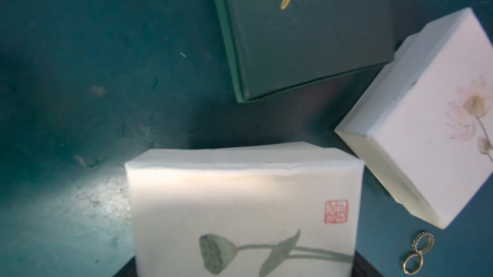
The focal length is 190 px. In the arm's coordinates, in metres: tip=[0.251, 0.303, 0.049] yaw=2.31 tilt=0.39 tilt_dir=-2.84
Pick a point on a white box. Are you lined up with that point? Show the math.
White box: pixel (422, 120)
Going straight down, the gripper lands at: (242, 254)
Gap right in the image: about 0.105 m
Gap up in the image: about 0.064 m
Image right, in the arm's axes = (cos(yaw), sin(yaw)) = (cos(2.31), sin(2.31)) = (-0.674, 0.739)
Image up, in the arm's axes = (-sin(yaw), cos(yaw)) = (-0.739, -0.674)
Move = gap right * image right + gap up * image up = 0.105 * (-0.674, 0.739) + 0.064 * (-0.739, -0.674) = (-0.118, 0.034) m
New position = tip + move = (0.251, 0.303) + (-0.118, 0.034) = (0.133, 0.337) m
Distance to move = sqrt((-0.118)^2 + 0.034^2) = 0.123 m
Lined up (within 0.02 m)? 0.123 >= 0.02, so no
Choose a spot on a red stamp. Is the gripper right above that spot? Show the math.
Red stamp: pixel (337, 207)
Going straight down, the gripper lands at: (242, 254)
Gap right in the image: about 0.032 m
Gap up in the image: about 0.032 m
Image right, in the arm's axes = (cos(yaw), sin(yaw)) = (cos(2.31), sin(2.31)) = (-0.674, 0.739)
Image up, in the arm's axes = (-sin(yaw), cos(yaw)) = (-0.739, -0.674)
Move = gap right * image right + gap up * image up = 0.032 * (-0.674, 0.739) + 0.032 * (-0.739, -0.674) = (-0.045, 0.002) m
New position = tip + move = (0.251, 0.303) + (-0.045, 0.002) = (0.206, 0.305) m
Distance to move = sqrt((-0.045)^2 + 0.002^2) = 0.045 m
Lined up (within 0.02 m)? 0.045 >= 0.02, so no
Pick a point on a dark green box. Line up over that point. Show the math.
Dark green box: pixel (302, 36)
Going straight down, the gripper lands at: (242, 254)
Gap right in the image: about 0.028 m
Gap up in the image: about 0.100 m
Image right, in the arm's axes = (cos(yaw), sin(yaw)) = (cos(2.31), sin(2.31)) = (-0.674, 0.739)
Image up, in the arm's axes = (-sin(yaw), cos(yaw)) = (-0.739, -0.674)
Move = gap right * image right + gap up * image up = 0.028 * (-0.674, 0.739) + 0.100 * (-0.739, -0.674) = (-0.093, -0.047) m
New position = tip + move = (0.251, 0.303) + (-0.093, -0.047) = (0.158, 0.256) m
Distance to move = sqrt((-0.093)^2 + (-0.047)^2) = 0.104 m
Lined up before the move (within 0.02 m)? 0.104 >= 0.02, so no
